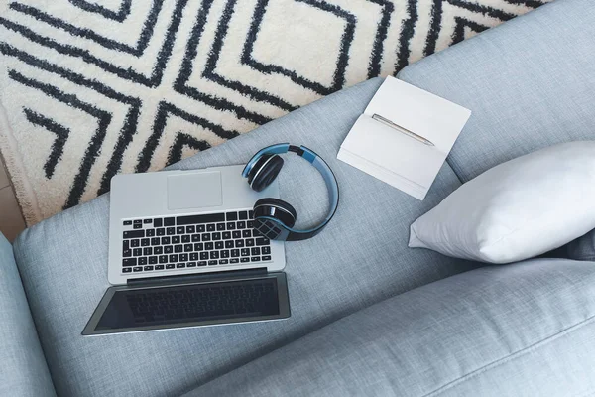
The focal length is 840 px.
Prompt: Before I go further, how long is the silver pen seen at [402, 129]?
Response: approximately 0.13 metres

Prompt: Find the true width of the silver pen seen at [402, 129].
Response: approximately 0.01 metres

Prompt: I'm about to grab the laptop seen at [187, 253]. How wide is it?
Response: approximately 0.32 metres

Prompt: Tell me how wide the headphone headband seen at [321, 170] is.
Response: approximately 0.16 metres

